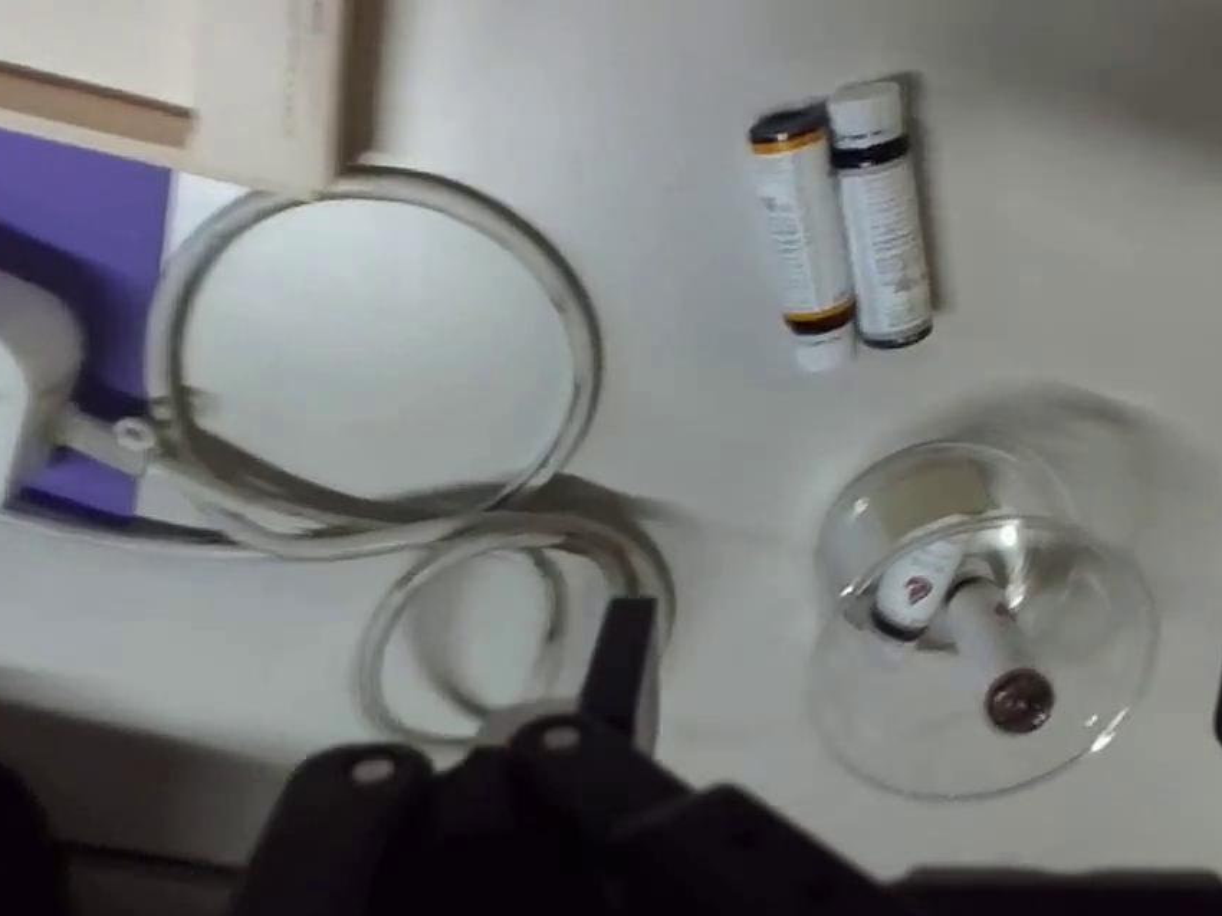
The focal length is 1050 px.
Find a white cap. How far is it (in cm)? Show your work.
Pixel: (867, 105)
Opposite edges: (829, 121), (903, 108)
Size in the image = sqrt((903 - 829)^2 + (121 - 108)^2) = 75 px
Real size: about 2.2 cm
Distance = focal length * real size / size in the image = 1050 * 2.2 / 75 = 30.8 cm
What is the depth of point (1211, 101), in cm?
33.3
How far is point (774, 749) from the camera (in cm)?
45.7
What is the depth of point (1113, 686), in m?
0.440
